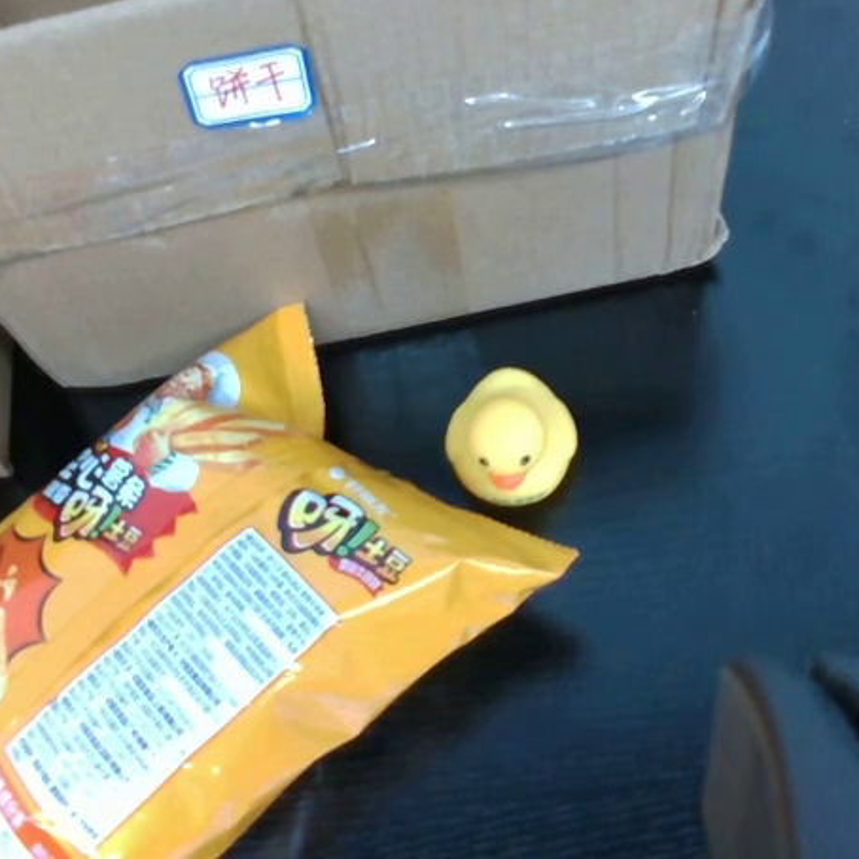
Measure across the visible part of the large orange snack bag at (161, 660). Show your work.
Physical size ≈ 13.2 cm
Opposite edges: (29, 501), (275, 796)
Size in the image = √((275 - 29)² + (796 - 501)²) = 384 px
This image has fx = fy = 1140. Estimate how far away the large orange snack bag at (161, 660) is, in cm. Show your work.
Depth = focal length × physical size / size in the image = 1140 × 13.2 / 384 = 39.2 cm
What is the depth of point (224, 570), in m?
0.36
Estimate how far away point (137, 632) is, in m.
0.36
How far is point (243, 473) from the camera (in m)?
0.38
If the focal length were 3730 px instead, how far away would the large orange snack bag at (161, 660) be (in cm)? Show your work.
Depth = focal length × physical size / size in the image = 3730 × 13.2 / 384 = 128.2 cm
